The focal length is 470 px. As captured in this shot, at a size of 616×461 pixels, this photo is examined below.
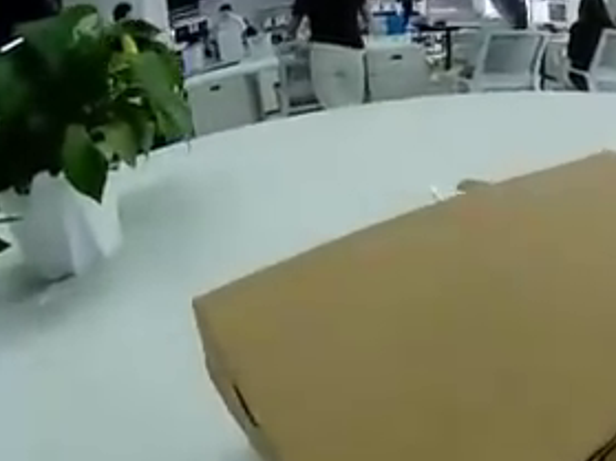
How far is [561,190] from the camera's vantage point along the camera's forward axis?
0.219m

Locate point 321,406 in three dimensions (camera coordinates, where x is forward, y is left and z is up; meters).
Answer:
(0.123, -0.002, -0.049)

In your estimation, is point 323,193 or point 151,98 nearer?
point 151,98

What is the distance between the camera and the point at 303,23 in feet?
8.478

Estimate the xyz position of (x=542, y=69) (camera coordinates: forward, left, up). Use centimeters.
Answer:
(276.8, -149.2, 117.3)

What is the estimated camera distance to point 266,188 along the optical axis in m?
0.606

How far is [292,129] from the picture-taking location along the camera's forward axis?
896 mm

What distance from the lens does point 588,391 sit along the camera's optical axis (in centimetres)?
10.5

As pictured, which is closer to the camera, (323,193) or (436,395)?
(436,395)

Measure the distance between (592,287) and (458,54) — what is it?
3.349m

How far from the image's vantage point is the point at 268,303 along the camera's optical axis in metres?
0.175

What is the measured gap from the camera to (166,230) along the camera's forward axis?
550mm

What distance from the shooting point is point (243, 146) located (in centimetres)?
85.2

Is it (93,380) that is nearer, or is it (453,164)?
(93,380)

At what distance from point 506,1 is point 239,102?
1.721m

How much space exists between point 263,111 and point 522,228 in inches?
127.85

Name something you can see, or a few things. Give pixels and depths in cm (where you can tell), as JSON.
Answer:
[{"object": "potted plant", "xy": [60, 153]}, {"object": "shoe box", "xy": [493, 365], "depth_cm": 12.3}]

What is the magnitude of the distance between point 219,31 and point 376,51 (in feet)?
10.152
